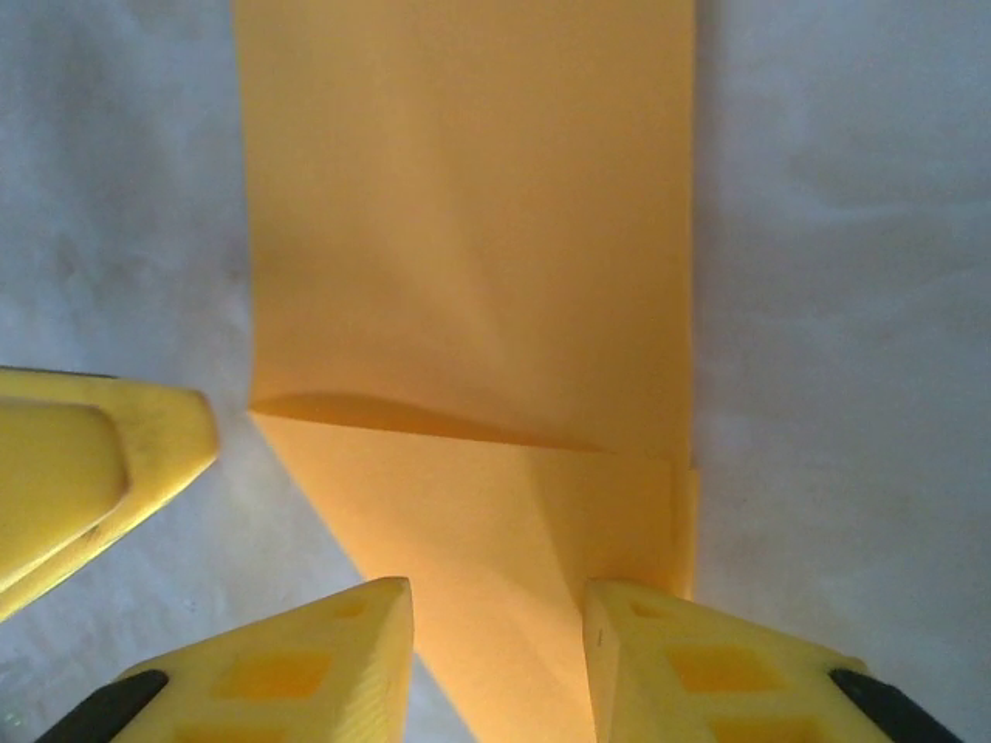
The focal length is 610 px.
Query: How much must you move, and which ways, to put your fingers on the creased bright orange paper sheet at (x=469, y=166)?
Result: Left by 0 centimeters, up by 6 centimeters and forward by 4 centimeters.
